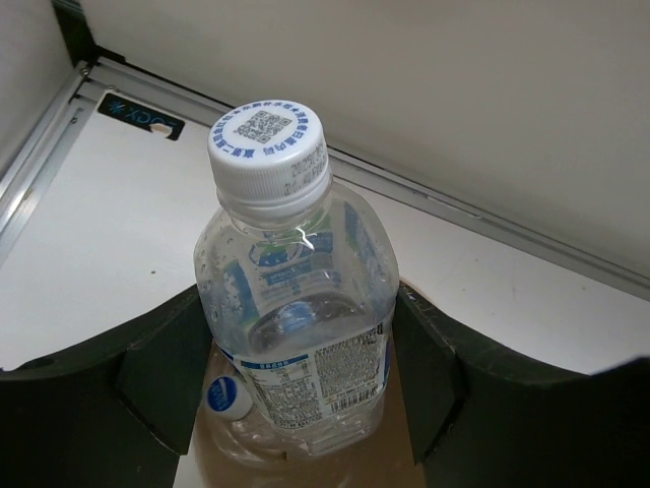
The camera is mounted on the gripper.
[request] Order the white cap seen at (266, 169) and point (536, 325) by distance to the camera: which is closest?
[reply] the white cap seen at (266, 169)
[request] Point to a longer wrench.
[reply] not in this picture
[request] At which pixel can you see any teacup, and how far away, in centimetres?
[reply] teacup not visible
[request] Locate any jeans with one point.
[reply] jeans not visible
